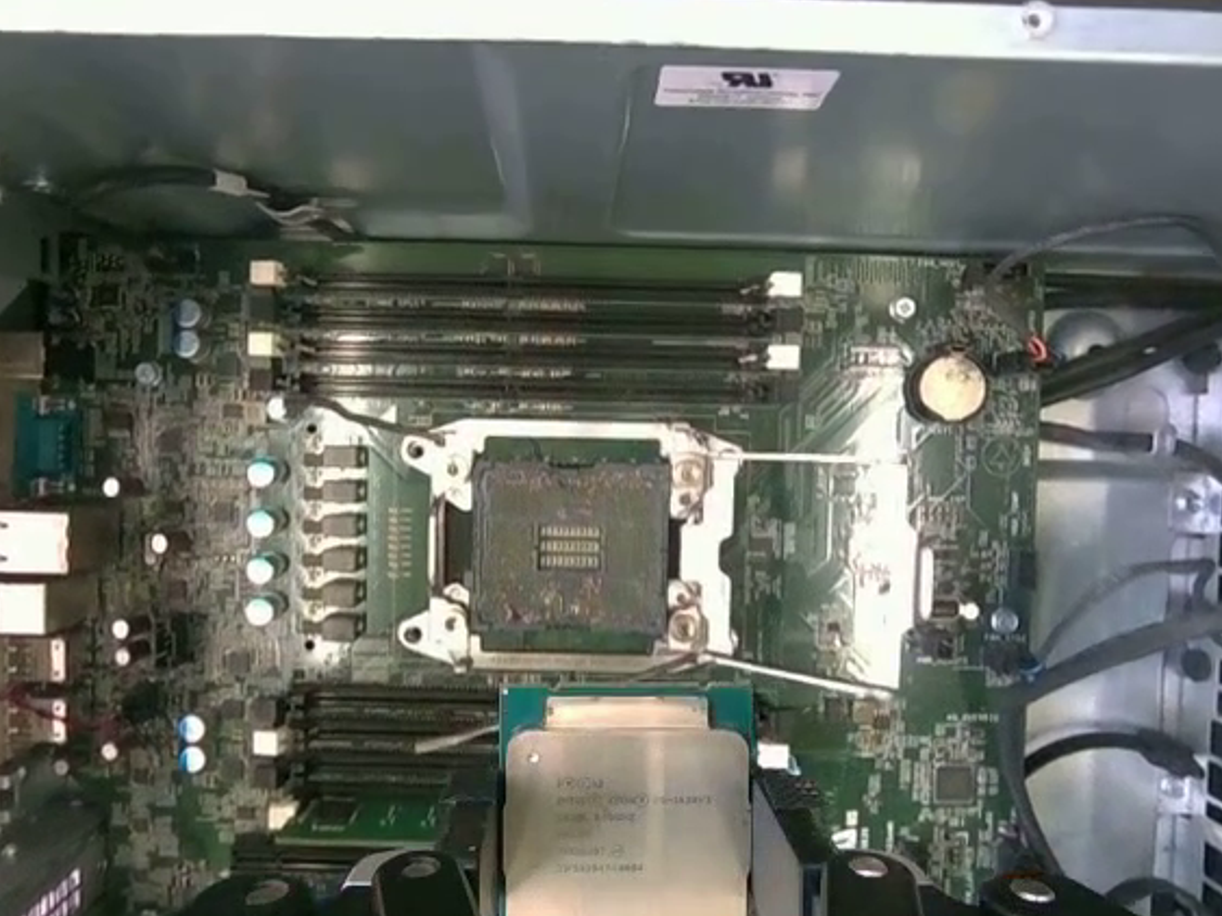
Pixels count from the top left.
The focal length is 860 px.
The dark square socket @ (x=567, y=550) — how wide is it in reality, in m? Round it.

A gripper closing on the dark square socket @ (x=567, y=550) needs an opening of about 0.06 m.

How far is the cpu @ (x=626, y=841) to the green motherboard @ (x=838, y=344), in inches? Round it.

Straight-line distance, the cpu @ (x=626, y=841) to the green motherboard @ (x=838, y=344): 7 in.

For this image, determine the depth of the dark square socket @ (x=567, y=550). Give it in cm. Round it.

The distance between the lens and the dark square socket @ (x=567, y=550) is 26 cm.

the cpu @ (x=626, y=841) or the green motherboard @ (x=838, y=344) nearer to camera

The nearer to the camera, of the cpu @ (x=626, y=841) and the green motherboard @ (x=838, y=344), is the cpu.

